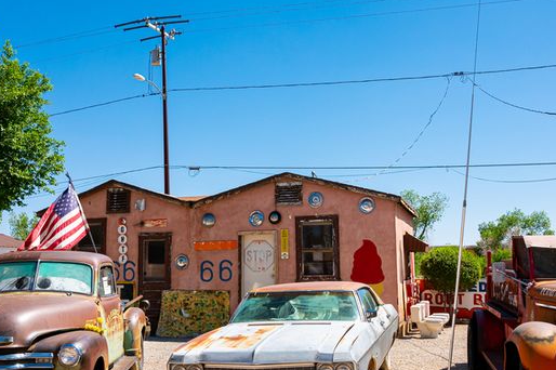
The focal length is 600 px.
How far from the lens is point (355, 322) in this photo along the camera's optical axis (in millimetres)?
7487

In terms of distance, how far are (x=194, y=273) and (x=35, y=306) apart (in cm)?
942

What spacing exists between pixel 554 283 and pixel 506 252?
30.1 metres

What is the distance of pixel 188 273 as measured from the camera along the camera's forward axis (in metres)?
16.1

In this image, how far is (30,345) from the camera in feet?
20.7

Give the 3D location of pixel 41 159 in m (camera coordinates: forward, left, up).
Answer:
(11.24, 4.39, 0.46)

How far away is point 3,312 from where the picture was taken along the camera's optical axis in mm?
6445

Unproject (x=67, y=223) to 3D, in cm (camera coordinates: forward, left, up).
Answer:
(1161, 406, -75)

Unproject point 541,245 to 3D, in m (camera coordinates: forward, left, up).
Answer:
(7.88, -3.48, -0.80)

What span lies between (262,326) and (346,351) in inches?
64.3

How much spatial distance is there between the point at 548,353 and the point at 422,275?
1355 centimetres

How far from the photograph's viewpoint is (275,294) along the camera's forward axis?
8421 mm

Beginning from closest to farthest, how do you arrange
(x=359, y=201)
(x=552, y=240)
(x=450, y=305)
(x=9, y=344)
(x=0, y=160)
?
(x=9, y=344)
(x=552, y=240)
(x=0, y=160)
(x=359, y=201)
(x=450, y=305)

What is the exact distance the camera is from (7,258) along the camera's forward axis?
7993 mm

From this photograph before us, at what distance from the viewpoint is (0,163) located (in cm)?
1057

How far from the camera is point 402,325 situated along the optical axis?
48.6 feet

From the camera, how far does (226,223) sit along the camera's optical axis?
16050mm

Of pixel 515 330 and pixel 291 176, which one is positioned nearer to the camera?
pixel 515 330

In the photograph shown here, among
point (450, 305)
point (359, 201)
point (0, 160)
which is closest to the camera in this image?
point (0, 160)

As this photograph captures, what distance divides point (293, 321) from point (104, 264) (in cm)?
297

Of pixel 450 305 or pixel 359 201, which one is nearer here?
pixel 359 201

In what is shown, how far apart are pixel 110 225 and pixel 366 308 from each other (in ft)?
34.6

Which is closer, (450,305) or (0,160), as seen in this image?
(0,160)
